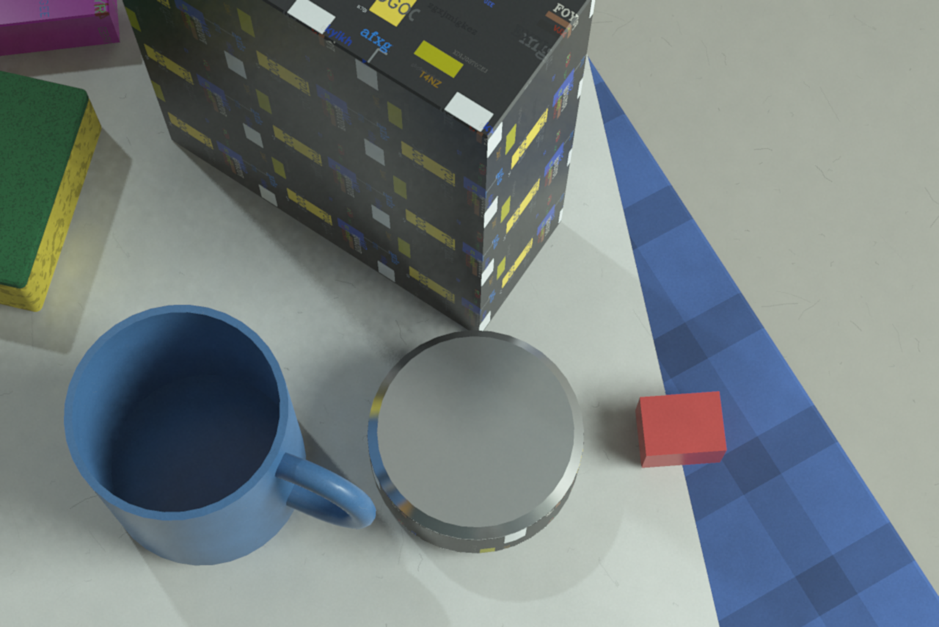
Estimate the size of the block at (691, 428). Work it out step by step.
Physical size ≈ 3.5 cm
Edge pixels: (637, 432), (724, 426)
Apparent size = sqrt((724 - 637)^2 + (432 - 426)^2) = 87 px
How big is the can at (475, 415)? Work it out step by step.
Physical size ≈ 8.8 cm
Edge pixels: (475, 330), (475, 553)
Apparent size = 553 - 330 = 223 px
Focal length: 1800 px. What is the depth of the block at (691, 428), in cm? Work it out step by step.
Distance = focal length * physical size / apparent size = 1800 * 3.5 / 87 = 72.4 cm
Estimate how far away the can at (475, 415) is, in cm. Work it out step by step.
Distance = focal length * physical size / apparent size = 1800 * 8.8 / 223 = 71.0 cm
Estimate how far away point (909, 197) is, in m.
1.67
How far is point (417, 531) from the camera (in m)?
0.71
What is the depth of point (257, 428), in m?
0.73
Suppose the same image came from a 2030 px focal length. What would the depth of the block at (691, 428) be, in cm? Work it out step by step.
Distance = focal length * physical size / apparent size = 2030 * 3.5 / 87 = 81.7 cm
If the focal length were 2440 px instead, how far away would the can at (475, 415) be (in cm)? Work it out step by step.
Distance = focal length * physical size / apparent size = 2440 * 8.8 / 223 = 96.3 cm
